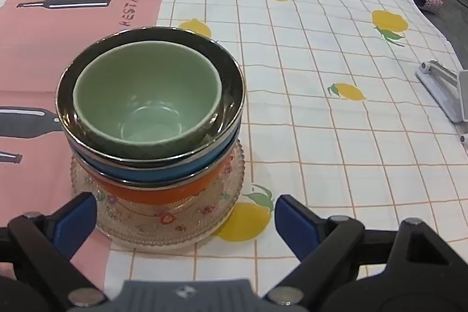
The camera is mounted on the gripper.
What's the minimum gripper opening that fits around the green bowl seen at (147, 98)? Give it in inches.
3.9
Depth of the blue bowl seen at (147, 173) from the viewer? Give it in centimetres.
20.2
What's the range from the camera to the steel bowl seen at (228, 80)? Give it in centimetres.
23.4
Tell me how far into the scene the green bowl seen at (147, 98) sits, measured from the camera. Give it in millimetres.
268
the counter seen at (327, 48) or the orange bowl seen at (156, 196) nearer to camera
orange bowl
